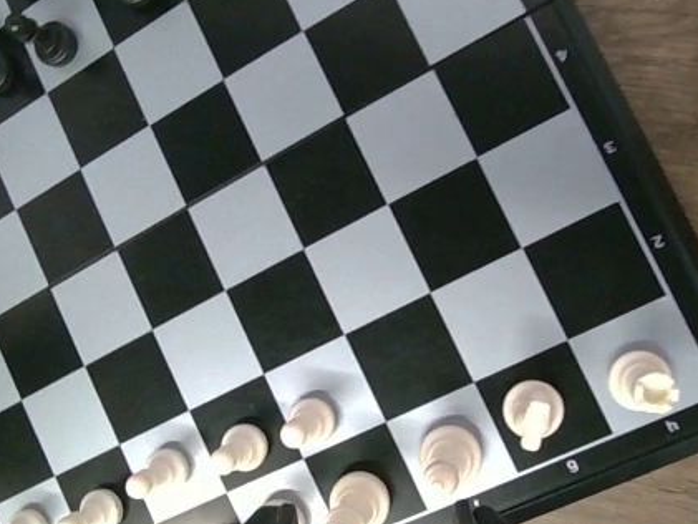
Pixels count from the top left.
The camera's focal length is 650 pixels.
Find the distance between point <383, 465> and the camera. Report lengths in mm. ~208 mm
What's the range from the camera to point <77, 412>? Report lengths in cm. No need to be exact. ~24 cm
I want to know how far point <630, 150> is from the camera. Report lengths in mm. ~194 mm
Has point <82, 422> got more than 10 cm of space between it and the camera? yes
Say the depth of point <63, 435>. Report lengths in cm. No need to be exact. ~24 cm
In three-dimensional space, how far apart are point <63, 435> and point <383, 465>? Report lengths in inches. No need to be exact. ~5 in
